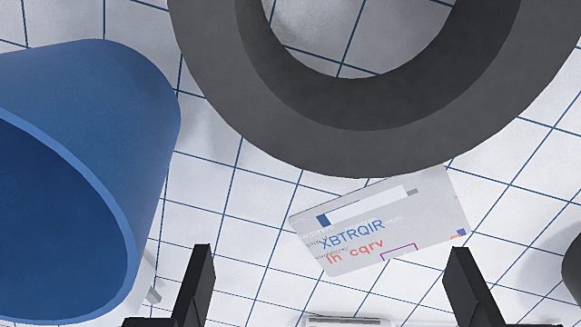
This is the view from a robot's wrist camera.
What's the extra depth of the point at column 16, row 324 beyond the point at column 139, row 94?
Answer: 14.8 cm
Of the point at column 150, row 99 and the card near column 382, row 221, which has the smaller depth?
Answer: the point at column 150, row 99
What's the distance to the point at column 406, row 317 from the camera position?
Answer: 24.8 cm
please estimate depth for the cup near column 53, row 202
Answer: 16.4 cm
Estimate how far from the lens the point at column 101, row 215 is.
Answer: 16.5 cm
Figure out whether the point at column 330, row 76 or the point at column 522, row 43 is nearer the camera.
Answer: the point at column 522, row 43
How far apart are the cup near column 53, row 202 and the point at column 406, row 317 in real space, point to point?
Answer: 21.6 cm
